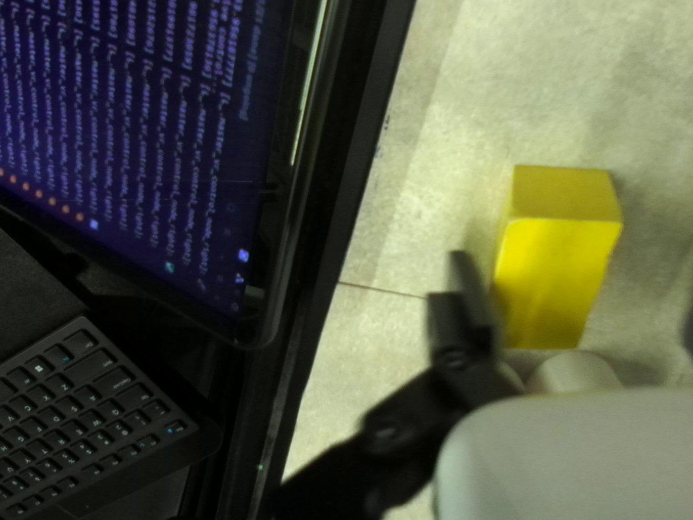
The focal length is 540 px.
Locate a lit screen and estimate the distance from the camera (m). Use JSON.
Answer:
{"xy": [107, 123], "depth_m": 0.159}

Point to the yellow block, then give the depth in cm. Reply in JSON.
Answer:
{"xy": [555, 265], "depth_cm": 13.4}

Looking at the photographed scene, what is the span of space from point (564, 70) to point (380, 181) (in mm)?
59

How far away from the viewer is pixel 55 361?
40.1 cm

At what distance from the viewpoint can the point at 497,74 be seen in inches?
5.73

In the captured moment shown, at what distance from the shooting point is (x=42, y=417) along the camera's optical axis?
0.427m

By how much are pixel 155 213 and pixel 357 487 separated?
0.105m

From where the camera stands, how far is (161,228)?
0.536 feet

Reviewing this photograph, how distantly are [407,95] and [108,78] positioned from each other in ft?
0.271

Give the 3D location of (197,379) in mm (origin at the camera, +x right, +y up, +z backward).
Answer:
(-128, -104, -473)

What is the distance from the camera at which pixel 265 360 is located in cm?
19.6

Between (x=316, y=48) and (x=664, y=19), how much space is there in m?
0.094

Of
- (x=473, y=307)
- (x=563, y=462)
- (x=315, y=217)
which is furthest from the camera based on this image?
(x=315, y=217)

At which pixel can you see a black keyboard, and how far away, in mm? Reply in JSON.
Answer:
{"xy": [35, 426], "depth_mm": 431}

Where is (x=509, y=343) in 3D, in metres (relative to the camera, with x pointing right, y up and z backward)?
(0.045, -0.023, -0.146)

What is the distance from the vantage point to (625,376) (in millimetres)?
203

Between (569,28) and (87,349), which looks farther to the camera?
(87,349)

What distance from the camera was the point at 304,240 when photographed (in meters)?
0.170

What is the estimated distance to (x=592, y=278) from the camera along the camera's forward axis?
5.37 inches

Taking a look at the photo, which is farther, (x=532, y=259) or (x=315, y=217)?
(x=315, y=217)
